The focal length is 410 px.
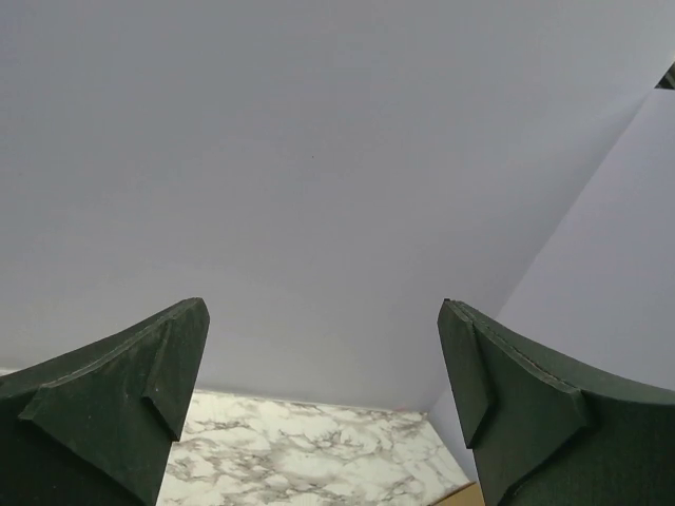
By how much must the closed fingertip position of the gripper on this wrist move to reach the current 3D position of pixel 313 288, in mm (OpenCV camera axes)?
(-45, 39, 639)

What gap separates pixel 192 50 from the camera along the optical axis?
1.731ft

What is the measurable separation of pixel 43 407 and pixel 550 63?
86.5cm

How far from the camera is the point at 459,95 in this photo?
695 millimetres

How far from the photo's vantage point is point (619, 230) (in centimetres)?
82.1

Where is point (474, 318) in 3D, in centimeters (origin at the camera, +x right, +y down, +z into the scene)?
(4.0, 1.8, 12.3)

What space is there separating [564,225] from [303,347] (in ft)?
2.100

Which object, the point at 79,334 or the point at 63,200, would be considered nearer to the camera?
the point at 63,200

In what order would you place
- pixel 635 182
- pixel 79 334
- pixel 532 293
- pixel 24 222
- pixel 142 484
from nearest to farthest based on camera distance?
pixel 142 484
pixel 24 222
pixel 79 334
pixel 635 182
pixel 532 293

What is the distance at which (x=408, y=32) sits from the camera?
23.99 inches

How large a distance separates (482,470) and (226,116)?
1.877 feet

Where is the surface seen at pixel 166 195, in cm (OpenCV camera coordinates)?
(-25.7, -9.2, 60.5)

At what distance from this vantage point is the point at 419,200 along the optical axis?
0.777 m

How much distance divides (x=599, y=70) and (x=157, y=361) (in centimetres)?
93.7

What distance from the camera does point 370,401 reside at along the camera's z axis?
1.022 m

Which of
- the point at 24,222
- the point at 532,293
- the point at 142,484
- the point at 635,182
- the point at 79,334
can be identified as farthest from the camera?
the point at 532,293

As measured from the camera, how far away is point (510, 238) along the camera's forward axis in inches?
36.22

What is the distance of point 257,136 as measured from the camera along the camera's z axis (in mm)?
612

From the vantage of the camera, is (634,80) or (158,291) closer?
(158,291)

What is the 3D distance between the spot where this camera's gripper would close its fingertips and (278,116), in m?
0.519

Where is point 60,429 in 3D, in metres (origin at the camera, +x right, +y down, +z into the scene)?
(-0.051, 0.031, 0.074)

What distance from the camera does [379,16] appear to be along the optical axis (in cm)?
58.2

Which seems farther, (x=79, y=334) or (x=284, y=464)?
(x=284, y=464)

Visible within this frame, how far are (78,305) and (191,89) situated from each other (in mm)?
375

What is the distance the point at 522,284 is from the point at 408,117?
0.531 m

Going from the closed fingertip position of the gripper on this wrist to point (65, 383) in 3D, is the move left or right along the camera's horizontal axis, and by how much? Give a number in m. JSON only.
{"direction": "left", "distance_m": 0.044}

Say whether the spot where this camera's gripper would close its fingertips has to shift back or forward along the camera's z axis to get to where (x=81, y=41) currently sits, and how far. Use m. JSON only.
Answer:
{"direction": "forward", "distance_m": 0.334}
